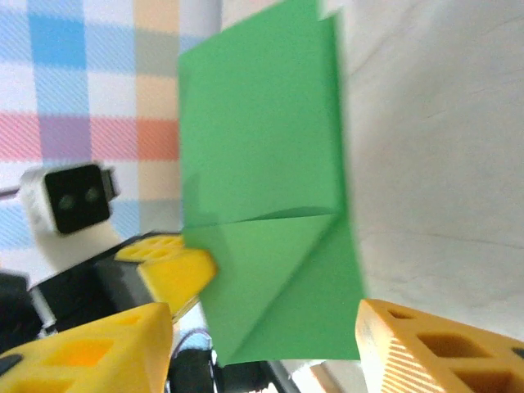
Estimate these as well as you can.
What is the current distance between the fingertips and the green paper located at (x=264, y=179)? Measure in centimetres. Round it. Approximately 9cm.
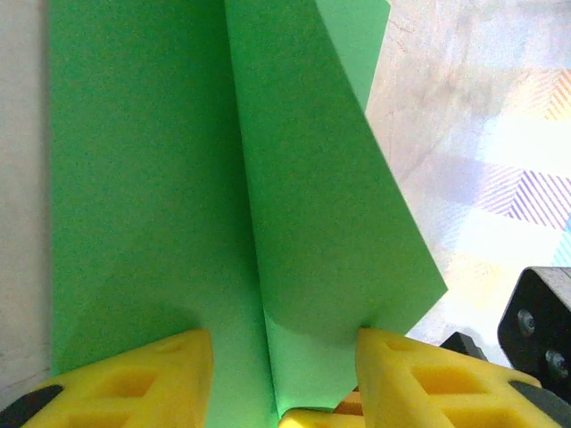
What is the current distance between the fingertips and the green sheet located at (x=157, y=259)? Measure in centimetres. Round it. Approximately 4cm.
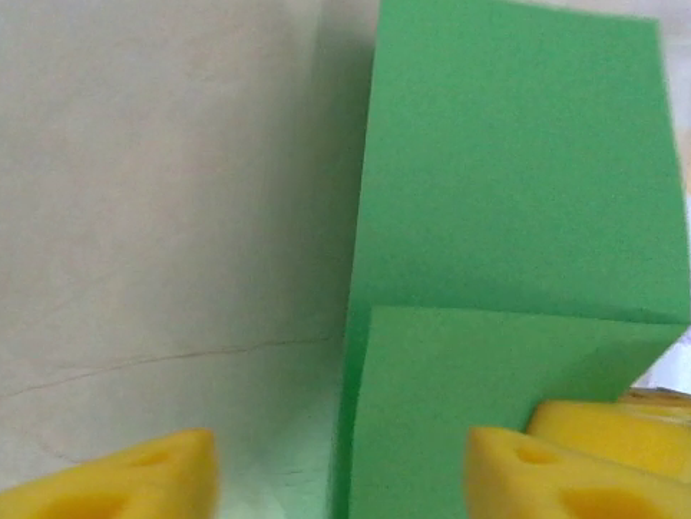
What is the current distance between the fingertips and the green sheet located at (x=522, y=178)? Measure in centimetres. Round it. Approximately 11cm.
